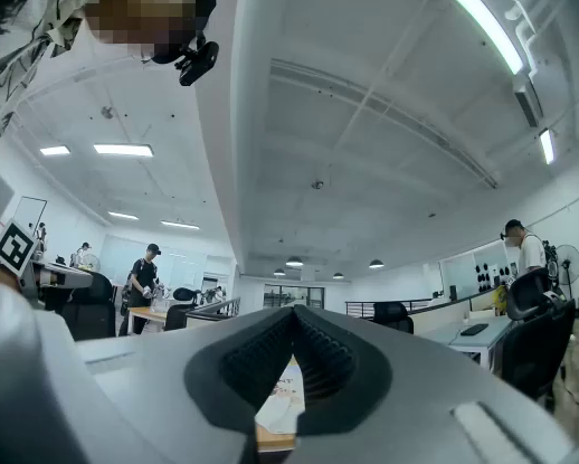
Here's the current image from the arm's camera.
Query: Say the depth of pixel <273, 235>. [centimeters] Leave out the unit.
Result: 605.2
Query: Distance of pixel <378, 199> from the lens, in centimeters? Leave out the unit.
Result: 396.9
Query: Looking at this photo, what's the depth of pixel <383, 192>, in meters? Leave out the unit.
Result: 3.697
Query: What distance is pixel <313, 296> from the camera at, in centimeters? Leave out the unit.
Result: 684.5
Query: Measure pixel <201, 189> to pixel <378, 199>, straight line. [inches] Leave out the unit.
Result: 183.2
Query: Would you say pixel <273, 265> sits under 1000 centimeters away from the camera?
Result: Yes
